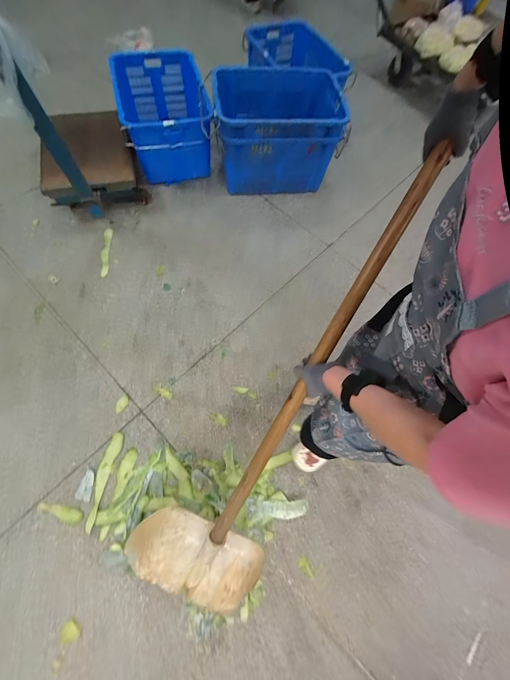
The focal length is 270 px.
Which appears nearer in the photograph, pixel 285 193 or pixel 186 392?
pixel 186 392

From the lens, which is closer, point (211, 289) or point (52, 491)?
point (52, 491)

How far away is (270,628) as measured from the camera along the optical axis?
0.936m

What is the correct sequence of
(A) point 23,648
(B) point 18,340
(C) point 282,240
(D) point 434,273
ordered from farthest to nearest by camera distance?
(C) point 282,240 → (B) point 18,340 → (A) point 23,648 → (D) point 434,273

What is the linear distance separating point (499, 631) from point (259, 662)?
85.7 centimetres

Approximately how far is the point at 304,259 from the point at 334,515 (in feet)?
4.222

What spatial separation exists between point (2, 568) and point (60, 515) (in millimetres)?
237

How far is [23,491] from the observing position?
3.496ft

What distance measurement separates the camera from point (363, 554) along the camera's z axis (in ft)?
3.459

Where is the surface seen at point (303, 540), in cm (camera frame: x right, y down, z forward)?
(18.9, 78.2, 105.9)

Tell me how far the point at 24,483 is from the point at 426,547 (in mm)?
1602

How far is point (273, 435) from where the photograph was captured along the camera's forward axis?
614 millimetres

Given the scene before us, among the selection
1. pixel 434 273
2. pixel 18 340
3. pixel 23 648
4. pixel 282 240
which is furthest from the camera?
pixel 282 240

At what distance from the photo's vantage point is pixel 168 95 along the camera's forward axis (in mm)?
1797

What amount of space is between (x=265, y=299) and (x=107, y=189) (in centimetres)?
99.5

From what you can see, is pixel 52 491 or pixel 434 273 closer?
pixel 434 273

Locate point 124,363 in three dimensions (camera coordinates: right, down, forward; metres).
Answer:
(-0.614, 0.112, 1.277)

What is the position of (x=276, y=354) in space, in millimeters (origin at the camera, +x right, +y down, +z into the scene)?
(105, 70, 1324)

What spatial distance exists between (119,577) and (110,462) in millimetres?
388

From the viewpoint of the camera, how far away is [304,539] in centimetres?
106.1

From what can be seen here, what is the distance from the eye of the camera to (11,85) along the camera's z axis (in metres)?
0.785

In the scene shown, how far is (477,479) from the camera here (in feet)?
0.693

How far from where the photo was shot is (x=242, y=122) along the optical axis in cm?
140.6
